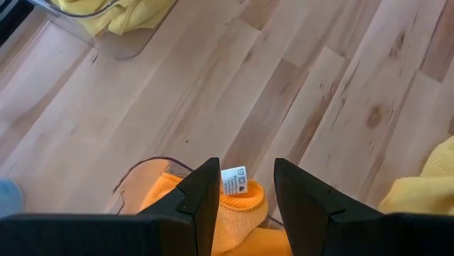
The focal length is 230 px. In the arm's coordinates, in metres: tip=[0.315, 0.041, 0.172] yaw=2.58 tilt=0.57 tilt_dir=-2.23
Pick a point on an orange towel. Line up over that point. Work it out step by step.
Orange towel: at (241, 208)
Going straight down, the gripper lands at: (235, 175)
Error right in the image ~ 0.006 m
Error up in the image ~ -0.026 m
Image right, in the arm's axes = (cos(yaw), sin(yaw)) = (cos(2.58), sin(2.58)) = (-0.846, 0.533)
Image up, in the arm's axes = (-sin(yaw), cos(yaw)) = (-0.533, -0.846)
Move = error right * image right + error up * image up = 0.006 * (-0.846, 0.533) + (-0.026) * (-0.533, -0.846) = (0.009, 0.025) m
New position = tip + move = (0.315, 0.041) + (0.009, 0.025) = (0.324, 0.066) m
Distance to move = sqrt(0.009**2 + 0.025**2) = 0.027 m
Lined up to begin with (within 0.02 m)? 0.027 >= 0.02, so no
